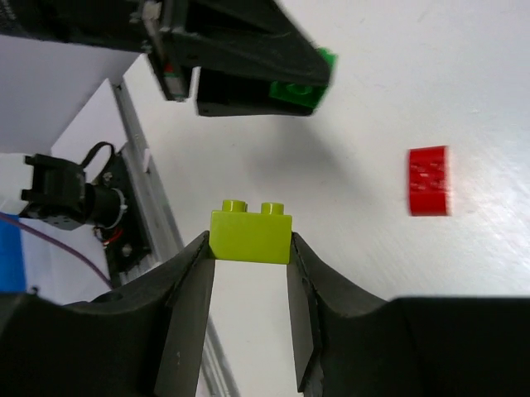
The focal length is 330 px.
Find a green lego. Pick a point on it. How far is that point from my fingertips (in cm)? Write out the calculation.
Where the fingertips would meet: pixel (251, 239), depth ≈ 14.9 cm
Green lego: pixel (243, 236), depth ≈ 12.8 cm
Ahead = object depth - fingertip depth = 12.8 - 14.9 = -2.1 cm
Right of the fingertips ≈ -0.2 cm
Down from the fingertips ≈ -0.4 cm
Straight-line distance = √(ahead² + right² + down²) = √((-2.1)² + (-0.2)² + (-0.4)²) = 2.1 cm
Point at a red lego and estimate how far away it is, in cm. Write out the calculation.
Position in the image: (427, 169)
Edge pixels: (426, 148), (428, 215)
Size in the image = √((428 - 426)² + (215 - 148)²) = 67 px
True size ≈ 6.0 cm
Depth = focal length · true size / size in the image = 330 · 6.0 / 67 = 29.6 cm
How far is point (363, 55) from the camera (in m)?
0.356
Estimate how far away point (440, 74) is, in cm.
30.7
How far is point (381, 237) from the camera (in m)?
0.305
